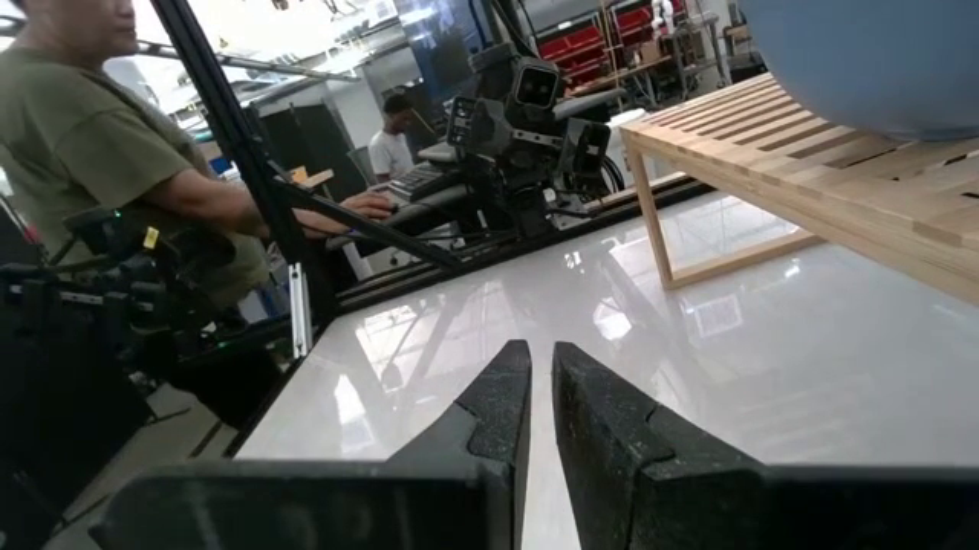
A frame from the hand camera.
(1) Should the hand be moved left or right to match up with the slate blue bowl located at x=872, y=63?
Solution: right
(2) How far is the slate blue bowl located at x=872, y=63 in front of your fingers, counting only the direction they point?
Solution: 81 mm
(3) As seen by the hand camera, should the hand move up or down to line up on the slate blue bowl located at x=872, y=63?
Solution: up
